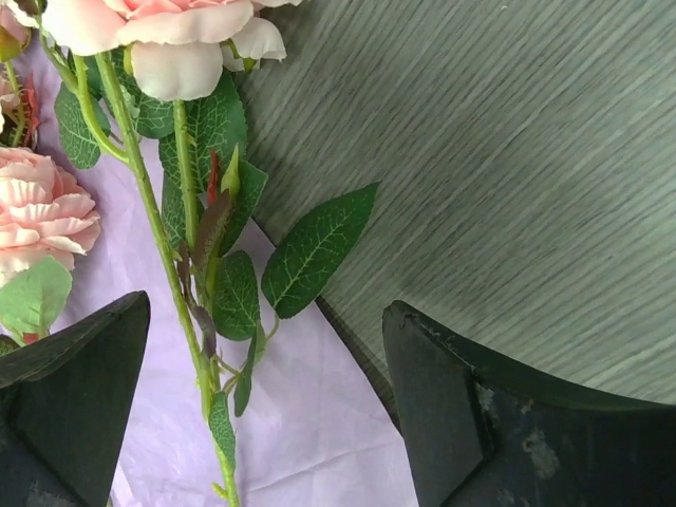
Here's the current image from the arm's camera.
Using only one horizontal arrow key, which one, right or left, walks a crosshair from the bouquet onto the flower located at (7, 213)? left
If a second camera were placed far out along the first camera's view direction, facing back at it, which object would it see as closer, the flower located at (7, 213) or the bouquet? the flower
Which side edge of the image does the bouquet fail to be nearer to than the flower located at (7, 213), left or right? left
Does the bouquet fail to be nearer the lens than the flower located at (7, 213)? no
